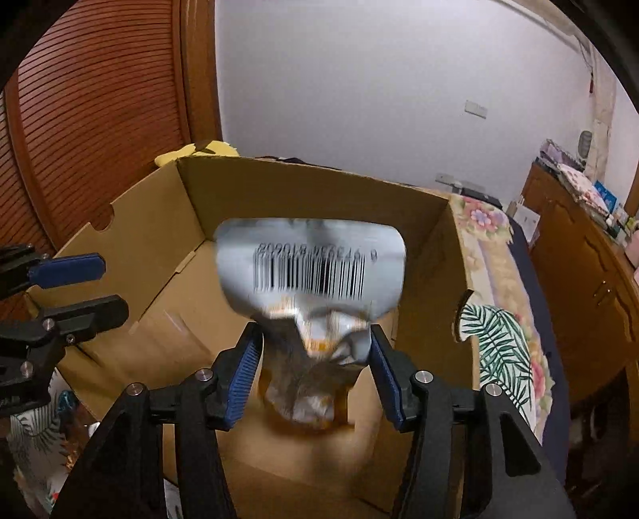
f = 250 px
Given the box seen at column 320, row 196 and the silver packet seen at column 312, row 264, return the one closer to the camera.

The silver packet.

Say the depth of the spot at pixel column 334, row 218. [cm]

Roughly 24.2 cm.

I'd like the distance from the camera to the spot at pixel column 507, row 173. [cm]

Roughly 137.6 cm.

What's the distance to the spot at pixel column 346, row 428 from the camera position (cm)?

Roughly 16.8 cm.

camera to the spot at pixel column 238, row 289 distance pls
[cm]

Roughly 8.5 cm.

